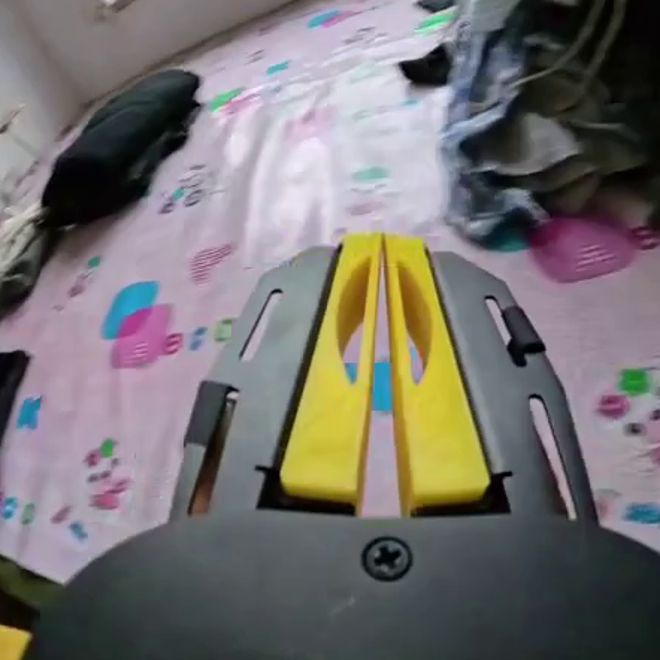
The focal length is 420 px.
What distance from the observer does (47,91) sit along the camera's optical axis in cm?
179.2

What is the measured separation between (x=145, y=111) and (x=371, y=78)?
2.411 feet

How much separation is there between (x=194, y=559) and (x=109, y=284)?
999mm

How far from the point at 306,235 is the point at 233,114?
0.70 metres

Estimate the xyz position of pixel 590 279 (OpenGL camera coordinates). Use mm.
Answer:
(322, 50, -452)

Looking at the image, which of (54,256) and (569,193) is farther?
(54,256)

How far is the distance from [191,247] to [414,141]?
19.70 inches

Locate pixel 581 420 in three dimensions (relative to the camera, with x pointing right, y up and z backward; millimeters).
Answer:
(261, -108, -395)

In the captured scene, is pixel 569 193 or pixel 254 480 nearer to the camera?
pixel 254 480

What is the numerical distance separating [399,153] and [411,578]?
2.516 feet

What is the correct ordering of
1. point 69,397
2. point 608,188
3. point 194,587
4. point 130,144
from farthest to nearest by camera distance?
point 130,144 → point 69,397 → point 608,188 → point 194,587

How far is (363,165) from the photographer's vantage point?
2.432 feet

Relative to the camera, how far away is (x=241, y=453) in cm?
7.0

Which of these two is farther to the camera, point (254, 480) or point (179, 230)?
point (179, 230)

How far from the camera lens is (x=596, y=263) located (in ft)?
1.49

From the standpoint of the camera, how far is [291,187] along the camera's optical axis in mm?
803

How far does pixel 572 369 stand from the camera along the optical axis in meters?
0.42

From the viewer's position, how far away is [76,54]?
1.85 metres

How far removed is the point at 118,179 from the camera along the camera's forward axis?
105.2cm

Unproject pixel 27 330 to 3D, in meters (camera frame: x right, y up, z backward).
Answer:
(-0.819, -0.044, -0.989)

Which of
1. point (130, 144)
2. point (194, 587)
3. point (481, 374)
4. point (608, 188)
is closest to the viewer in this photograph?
point (194, 587)

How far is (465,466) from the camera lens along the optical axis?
0.217ft

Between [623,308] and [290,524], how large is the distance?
1.663ft
